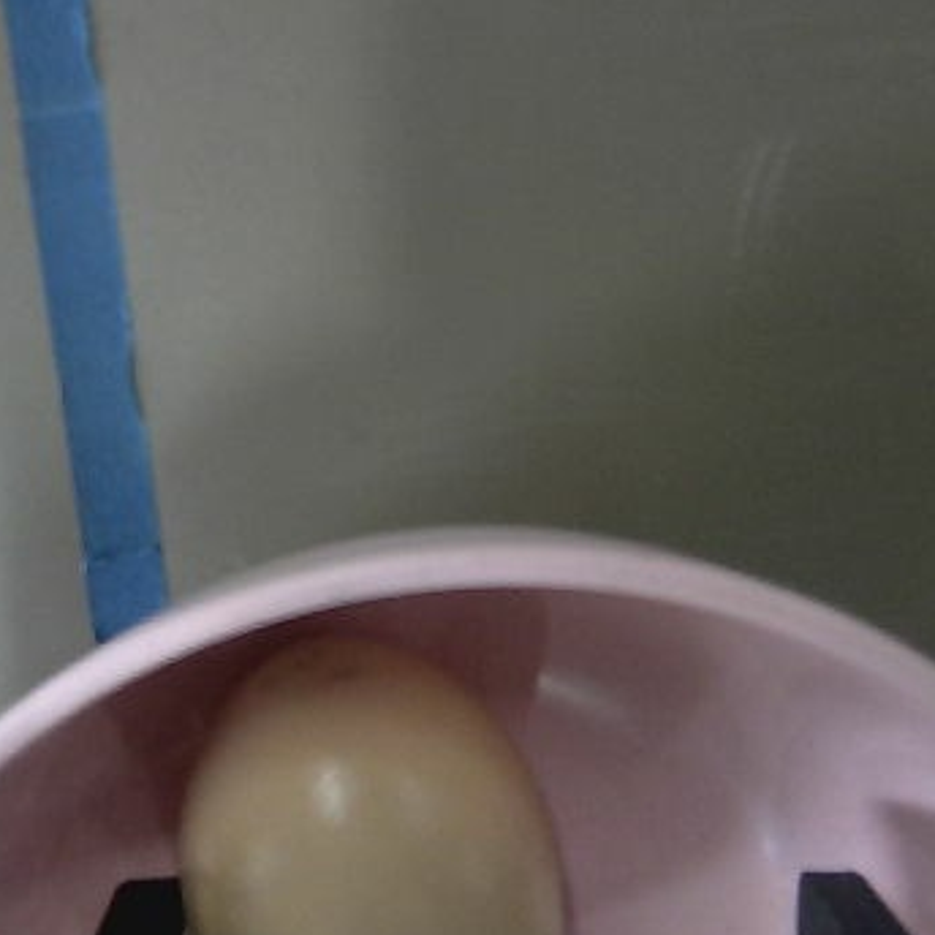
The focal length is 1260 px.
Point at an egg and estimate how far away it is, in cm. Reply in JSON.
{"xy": [368, 852], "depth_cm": 12.8}
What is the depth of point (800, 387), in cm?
15.9
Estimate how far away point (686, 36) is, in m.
0.149
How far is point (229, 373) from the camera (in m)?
0.155
